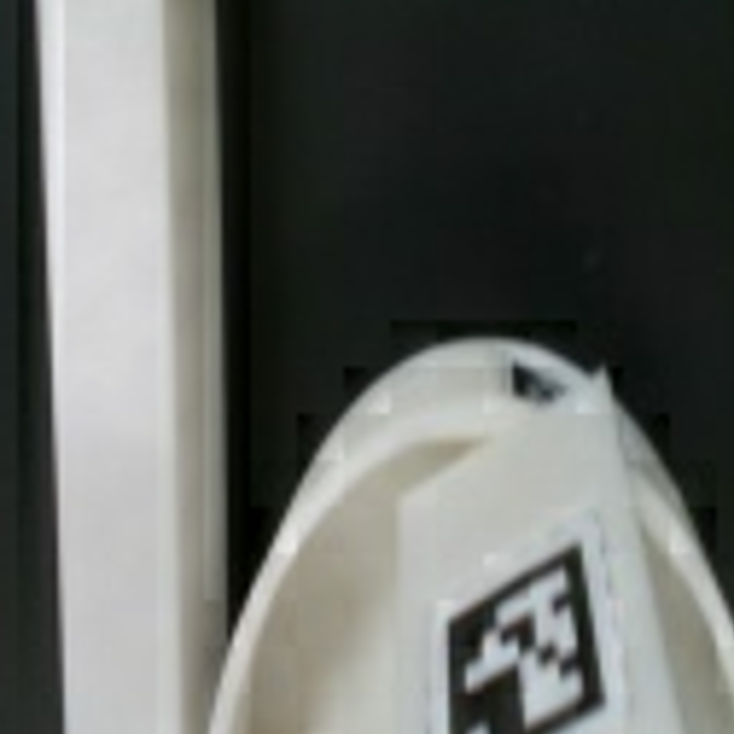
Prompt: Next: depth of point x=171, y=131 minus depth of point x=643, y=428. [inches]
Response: -1.0 inches

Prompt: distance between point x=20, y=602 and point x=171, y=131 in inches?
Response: 3.0 inches

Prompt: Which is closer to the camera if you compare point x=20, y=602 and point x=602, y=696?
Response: Point x=602, y=696

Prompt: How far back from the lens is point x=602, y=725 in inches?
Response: 4.1 inches

